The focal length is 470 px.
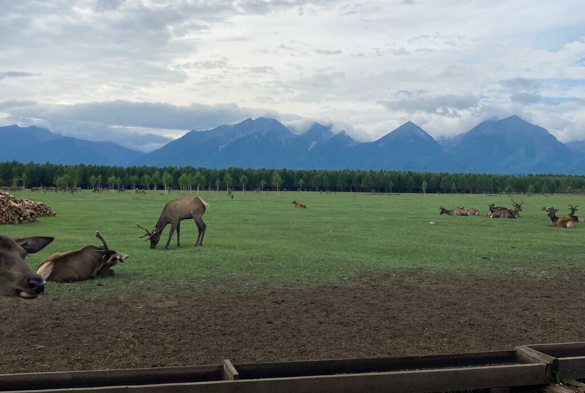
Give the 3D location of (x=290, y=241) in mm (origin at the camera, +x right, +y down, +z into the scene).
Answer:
(-99, 2244, 23359)

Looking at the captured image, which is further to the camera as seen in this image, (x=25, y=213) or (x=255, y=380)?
(x=25, y=213)

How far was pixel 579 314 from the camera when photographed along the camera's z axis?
10.9 metres

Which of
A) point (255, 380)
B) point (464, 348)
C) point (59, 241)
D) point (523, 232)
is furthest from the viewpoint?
point (523, 232)

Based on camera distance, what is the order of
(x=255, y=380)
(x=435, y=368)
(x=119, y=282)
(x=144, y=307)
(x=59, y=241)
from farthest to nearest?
1. (x=59, y=241)
2. (x=119, y=282)
3. (x=144, y=307)
4. (x=435, y=368)
5. (x=255, y=380)

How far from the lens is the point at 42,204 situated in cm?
3516

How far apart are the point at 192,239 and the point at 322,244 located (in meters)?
6.75

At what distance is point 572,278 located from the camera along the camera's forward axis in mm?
15086

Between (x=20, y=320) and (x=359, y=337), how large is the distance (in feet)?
23.8

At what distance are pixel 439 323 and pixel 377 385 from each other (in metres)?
4.92

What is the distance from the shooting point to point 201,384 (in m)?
5.35

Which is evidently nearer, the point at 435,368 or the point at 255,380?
the point at 255,380

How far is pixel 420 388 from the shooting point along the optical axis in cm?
582

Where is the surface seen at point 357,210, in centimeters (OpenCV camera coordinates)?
(685, 148, 4997)

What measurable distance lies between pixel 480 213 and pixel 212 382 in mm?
46973

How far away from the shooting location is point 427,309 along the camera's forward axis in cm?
1124

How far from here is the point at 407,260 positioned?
18203 mm

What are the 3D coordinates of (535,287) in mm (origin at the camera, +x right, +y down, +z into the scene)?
(7008, 2633, 13664)

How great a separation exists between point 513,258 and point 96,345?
1591 centimetres

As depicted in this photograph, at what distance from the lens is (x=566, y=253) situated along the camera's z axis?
2036 centimetres

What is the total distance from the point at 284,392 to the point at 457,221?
111 ft

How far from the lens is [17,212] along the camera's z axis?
2992 centimetres

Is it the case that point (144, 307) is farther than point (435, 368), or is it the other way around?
point (144, 307)
